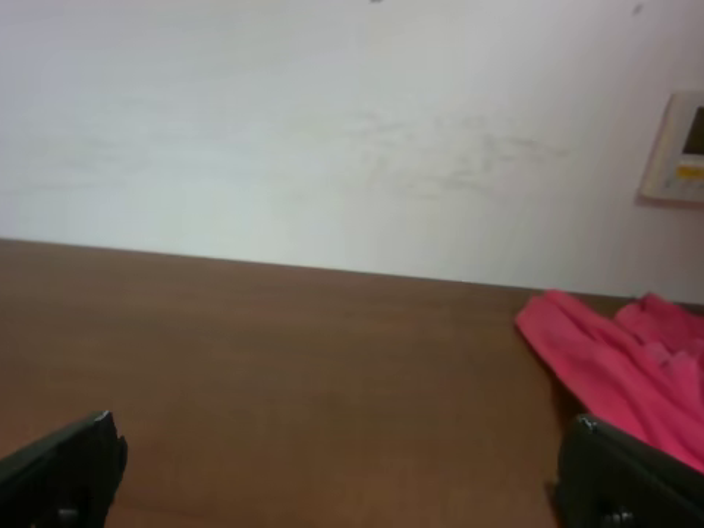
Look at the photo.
**Which way is the fabric near (669, 374) from the gripper, left or right?
A. left
B. right**
B

**From the tips of the fingers, how far forward along the approach axis is the fabric near (669, 374)?
A. 42.6 cm
B. 69.3 cm
C. 26.2 cm**
C

